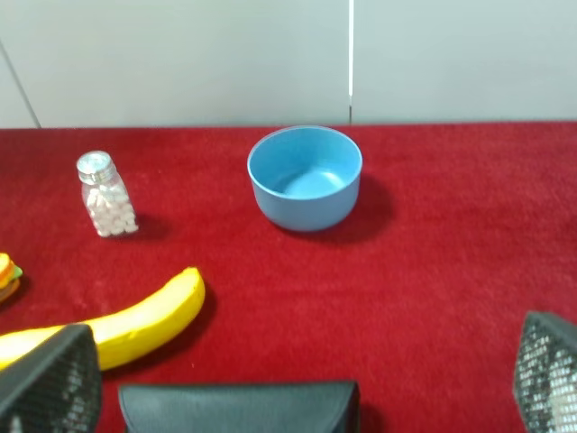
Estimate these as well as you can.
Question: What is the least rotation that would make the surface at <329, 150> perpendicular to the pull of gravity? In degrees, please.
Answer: 85°.

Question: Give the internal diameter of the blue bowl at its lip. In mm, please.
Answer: 107 millimeters.

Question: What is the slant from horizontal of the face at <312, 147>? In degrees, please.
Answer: 85°.

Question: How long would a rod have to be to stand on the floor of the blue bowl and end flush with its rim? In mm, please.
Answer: 54 millimeters.

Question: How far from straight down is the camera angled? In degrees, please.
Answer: 46°.

